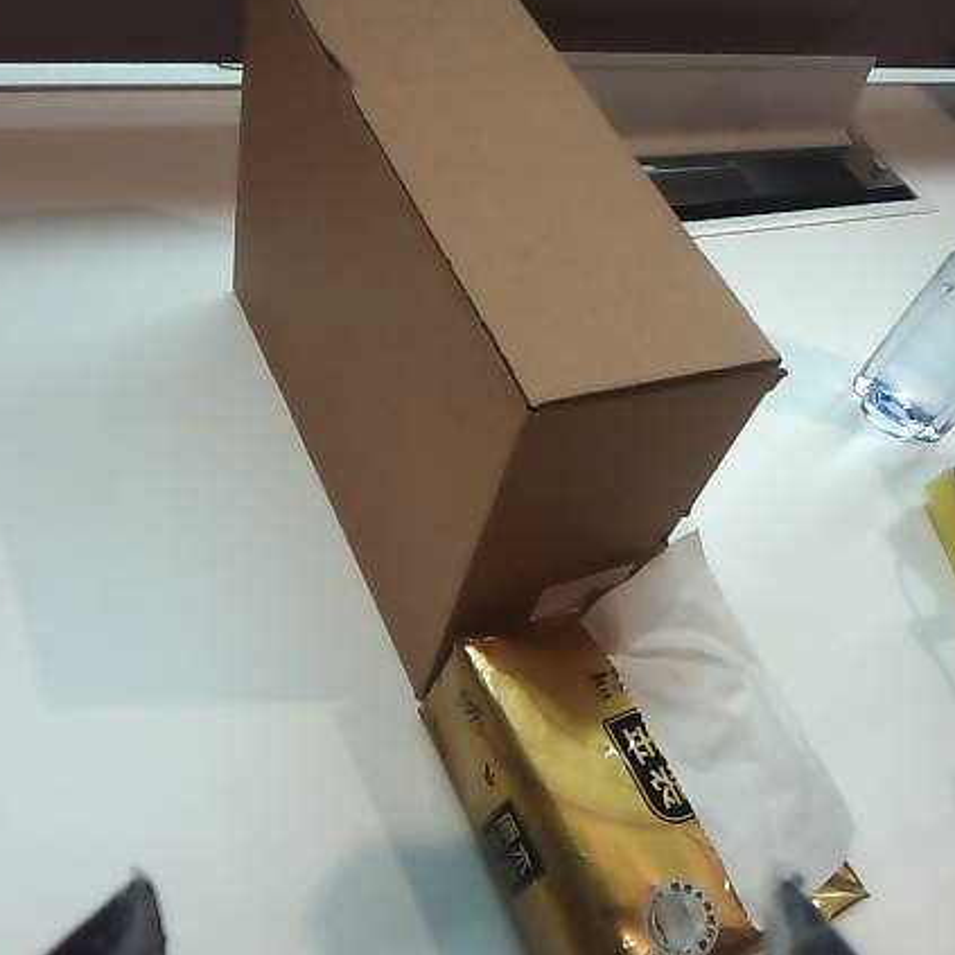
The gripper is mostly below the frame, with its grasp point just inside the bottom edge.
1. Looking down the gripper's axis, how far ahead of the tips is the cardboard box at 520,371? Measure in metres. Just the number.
0.194
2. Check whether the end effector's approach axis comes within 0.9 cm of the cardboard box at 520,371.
Nope.
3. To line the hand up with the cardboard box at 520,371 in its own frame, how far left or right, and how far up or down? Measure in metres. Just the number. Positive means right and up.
-0.004, -0.022
